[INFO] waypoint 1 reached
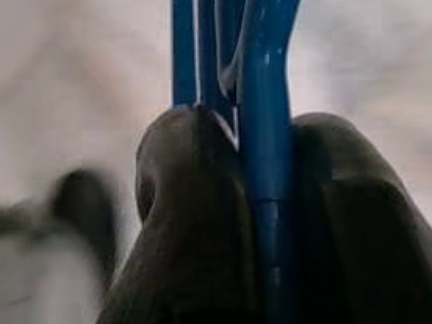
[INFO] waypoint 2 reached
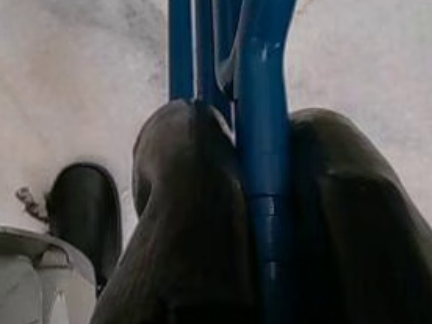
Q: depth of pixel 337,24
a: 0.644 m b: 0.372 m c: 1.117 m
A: a: 0.644 m
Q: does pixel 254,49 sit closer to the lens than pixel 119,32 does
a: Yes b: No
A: a: Yes
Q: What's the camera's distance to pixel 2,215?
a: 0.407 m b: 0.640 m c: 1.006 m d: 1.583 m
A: b: 0.640 m
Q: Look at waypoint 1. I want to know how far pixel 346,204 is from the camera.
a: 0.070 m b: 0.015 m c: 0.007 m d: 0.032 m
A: a: 0.070 m
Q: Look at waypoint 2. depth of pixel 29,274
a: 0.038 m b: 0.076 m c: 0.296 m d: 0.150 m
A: c: 0.296 m
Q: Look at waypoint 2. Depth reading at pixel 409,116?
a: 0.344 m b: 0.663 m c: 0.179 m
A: b: 0.663 m
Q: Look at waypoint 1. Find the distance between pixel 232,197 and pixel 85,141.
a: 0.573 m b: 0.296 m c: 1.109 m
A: a: 0.573 m
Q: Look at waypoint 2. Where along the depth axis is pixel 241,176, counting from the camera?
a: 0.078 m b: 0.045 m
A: a: 0.078 m
